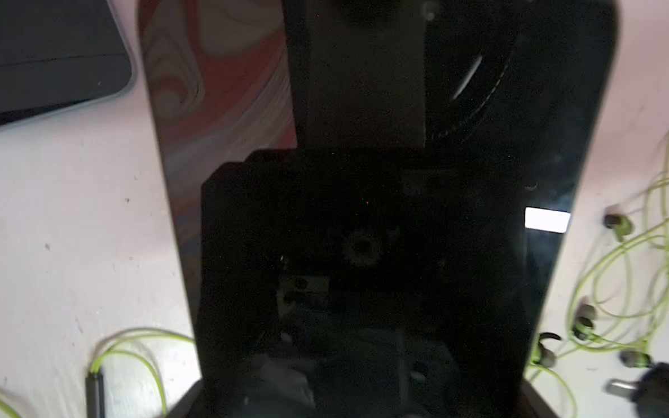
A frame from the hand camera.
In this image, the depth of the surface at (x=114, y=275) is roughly 18.2 cm.
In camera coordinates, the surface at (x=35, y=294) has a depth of 17.4 cm.
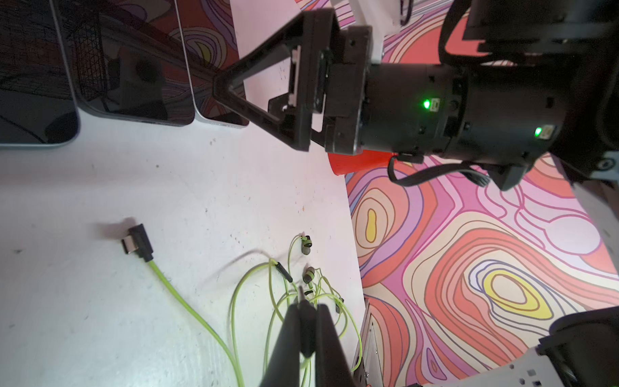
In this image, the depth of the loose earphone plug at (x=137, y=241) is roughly 12.3 cm.
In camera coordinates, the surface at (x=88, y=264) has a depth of 10.7 cm.
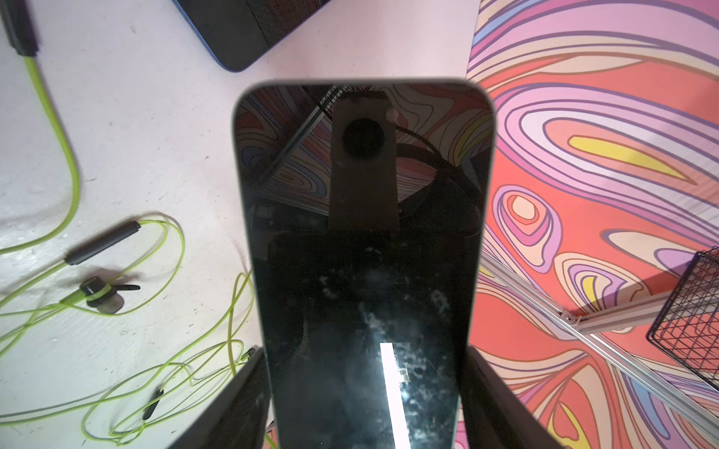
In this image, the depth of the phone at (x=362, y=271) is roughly 8.1 cm.
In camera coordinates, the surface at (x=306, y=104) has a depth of 6.8 cm.
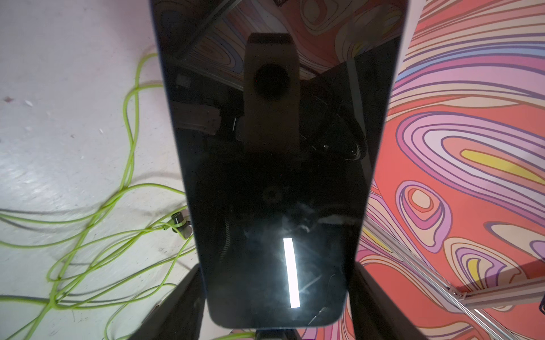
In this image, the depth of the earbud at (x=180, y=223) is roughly 19.2 cm.
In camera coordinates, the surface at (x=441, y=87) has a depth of 38.9 cm.
